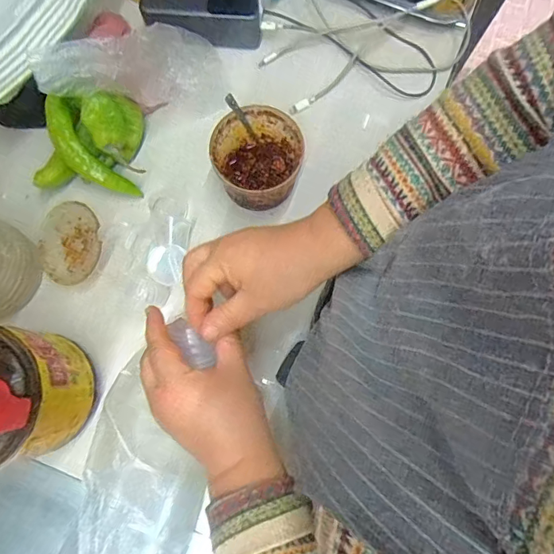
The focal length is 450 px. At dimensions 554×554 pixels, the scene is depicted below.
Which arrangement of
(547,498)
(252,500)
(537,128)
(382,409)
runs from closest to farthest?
1. (547,498)
2. (382,409)
3. (537,128)
4. (252,500)

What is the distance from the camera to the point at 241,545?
284mm

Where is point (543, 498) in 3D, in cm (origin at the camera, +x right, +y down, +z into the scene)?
(8.0, 6.7, 13.7)

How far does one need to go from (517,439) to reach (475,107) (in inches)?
7.65

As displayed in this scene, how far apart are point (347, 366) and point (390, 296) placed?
0.169 ft

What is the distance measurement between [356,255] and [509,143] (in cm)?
11.1

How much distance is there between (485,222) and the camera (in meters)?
0.184

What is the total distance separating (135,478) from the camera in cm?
37.9

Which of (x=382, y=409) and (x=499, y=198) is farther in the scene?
(x=382, y=409)

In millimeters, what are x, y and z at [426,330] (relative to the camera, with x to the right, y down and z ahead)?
(71, 26, 217)

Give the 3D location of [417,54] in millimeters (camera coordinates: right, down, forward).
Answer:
(165, -261, 533)

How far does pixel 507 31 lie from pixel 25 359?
2260 millimetres

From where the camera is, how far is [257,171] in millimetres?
482

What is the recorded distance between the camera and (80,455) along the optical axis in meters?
0.436

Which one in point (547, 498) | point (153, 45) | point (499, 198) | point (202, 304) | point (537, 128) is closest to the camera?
point (547, 498)

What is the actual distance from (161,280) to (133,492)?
0.608 feet

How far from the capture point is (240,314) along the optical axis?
0.326m

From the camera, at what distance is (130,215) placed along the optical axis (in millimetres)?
489

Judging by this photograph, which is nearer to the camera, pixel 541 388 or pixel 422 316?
pixel 541 388

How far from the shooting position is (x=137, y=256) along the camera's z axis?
45.8 cm

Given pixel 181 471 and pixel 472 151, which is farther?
pixel 181 471

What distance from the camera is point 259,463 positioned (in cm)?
30.7

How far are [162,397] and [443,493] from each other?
8.33 inches
